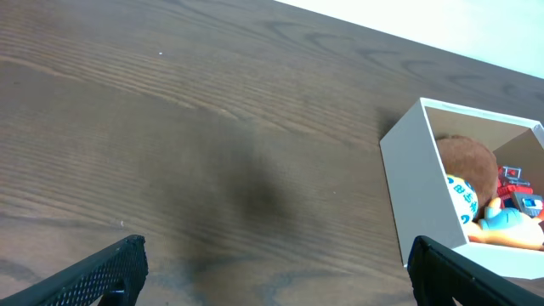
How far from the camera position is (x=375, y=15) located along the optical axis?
582 millimetres

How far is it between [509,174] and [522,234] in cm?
10.5

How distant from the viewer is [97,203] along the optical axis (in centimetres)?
29.3

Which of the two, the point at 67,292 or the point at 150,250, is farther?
the point at 150,250

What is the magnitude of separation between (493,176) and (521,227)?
6.1 centimetres

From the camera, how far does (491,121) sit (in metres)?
0.368

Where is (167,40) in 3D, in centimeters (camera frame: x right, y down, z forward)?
(-17.8, -18.6, 45.2)

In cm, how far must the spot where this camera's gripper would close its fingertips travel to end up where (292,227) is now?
23.8

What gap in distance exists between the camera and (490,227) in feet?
1.003

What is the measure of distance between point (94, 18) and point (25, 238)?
356 mm

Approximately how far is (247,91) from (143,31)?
8.08 inches

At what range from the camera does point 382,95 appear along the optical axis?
49.4 cm

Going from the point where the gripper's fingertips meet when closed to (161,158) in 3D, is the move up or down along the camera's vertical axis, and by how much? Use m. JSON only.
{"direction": "up", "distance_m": 0.027}

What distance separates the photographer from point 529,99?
59.3 cm

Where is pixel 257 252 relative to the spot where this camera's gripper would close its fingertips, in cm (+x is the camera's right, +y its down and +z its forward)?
(-1.8, 7.5, 20.8)

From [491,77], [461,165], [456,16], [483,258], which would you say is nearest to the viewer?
[483,258]

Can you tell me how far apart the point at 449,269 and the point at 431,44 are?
0.682m

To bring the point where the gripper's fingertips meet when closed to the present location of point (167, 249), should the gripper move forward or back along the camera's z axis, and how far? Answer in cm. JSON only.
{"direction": "forward", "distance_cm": 18.9}

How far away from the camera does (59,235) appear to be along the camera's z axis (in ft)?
0.886

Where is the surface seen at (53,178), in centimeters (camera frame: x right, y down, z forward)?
(-24.1, 2.8, 29.7)

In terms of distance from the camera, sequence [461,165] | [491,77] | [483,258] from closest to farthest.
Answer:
[483,258]
[461,165]
[491,77]

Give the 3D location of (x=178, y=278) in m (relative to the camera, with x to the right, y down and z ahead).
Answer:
(-0.096, 0.124, 0.273)

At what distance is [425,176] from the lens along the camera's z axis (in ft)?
1.018

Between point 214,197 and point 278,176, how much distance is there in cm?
8.6

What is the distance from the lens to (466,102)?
1.766 ft

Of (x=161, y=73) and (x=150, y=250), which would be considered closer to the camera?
(x=150, y=250)
